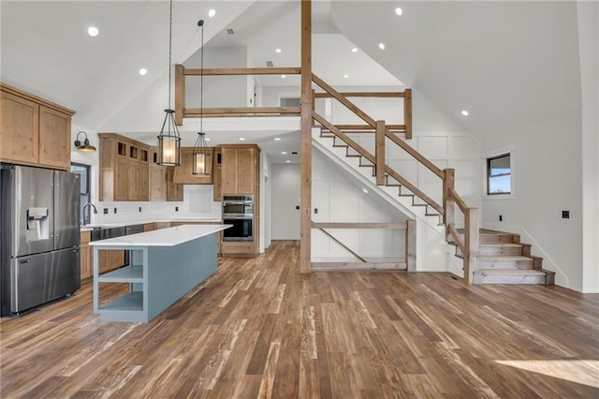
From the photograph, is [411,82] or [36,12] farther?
[411,82]

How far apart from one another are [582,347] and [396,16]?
17.6ft

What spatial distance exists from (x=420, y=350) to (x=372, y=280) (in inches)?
98.8

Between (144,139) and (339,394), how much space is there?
6381 millimetres

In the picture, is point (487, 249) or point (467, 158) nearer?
point (487, 249)

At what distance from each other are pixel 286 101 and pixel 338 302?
7479 mm

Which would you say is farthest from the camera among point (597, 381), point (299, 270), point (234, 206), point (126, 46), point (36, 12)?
point (234, 206)

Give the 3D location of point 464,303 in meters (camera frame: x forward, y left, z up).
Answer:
(3.92, -2.05, -1.30)

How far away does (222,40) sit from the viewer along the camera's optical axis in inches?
285

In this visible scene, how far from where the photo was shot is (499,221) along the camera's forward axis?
6.30 m

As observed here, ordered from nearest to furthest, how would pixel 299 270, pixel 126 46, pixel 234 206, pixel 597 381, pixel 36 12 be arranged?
pixel 597 381 → pixel 36 12 → pixel 126 46 → pixel 299 270 → pixel 234 206

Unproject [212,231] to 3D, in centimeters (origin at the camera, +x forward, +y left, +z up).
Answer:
(456, 125, -47)

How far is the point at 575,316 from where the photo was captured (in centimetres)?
348

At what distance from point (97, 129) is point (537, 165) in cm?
777

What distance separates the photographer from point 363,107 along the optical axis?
8086 mm

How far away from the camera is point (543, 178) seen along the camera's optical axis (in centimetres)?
506

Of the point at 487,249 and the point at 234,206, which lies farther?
the point at 234,206

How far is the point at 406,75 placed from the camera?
6.78 m

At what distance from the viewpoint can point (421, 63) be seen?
6074mm

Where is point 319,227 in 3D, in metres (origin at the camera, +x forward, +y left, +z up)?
(5.86, -0.37, -0.51)

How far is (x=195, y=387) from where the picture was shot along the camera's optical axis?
2145 mm

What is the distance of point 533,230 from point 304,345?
4.67 metres

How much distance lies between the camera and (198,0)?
509 cm
